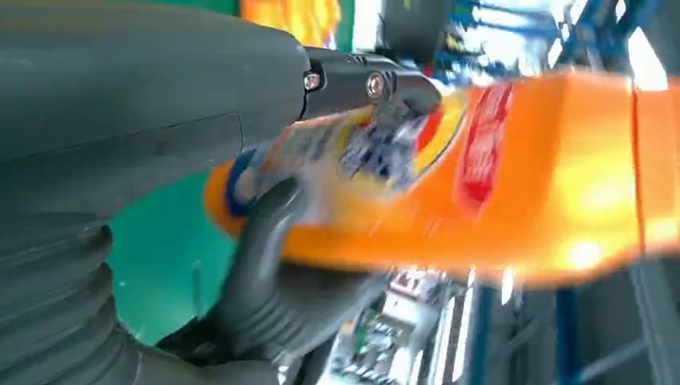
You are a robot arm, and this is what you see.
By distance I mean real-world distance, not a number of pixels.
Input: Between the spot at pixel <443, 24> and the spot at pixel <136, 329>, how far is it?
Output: About 1.000 m.
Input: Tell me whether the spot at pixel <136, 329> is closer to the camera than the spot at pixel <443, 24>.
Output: Yes.
